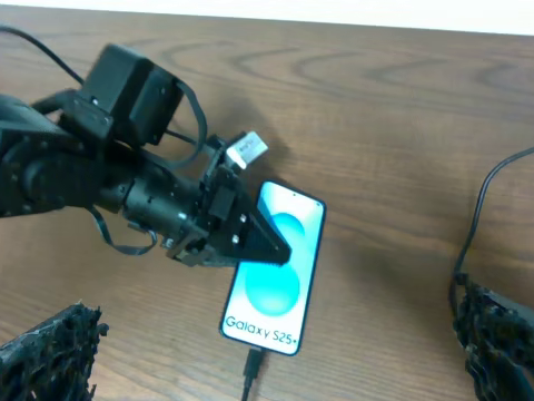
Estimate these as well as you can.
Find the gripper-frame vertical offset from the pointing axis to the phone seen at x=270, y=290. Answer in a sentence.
The gripper should go 149 millimeters down.
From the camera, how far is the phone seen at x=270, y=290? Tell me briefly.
342 millimeters, roughly.
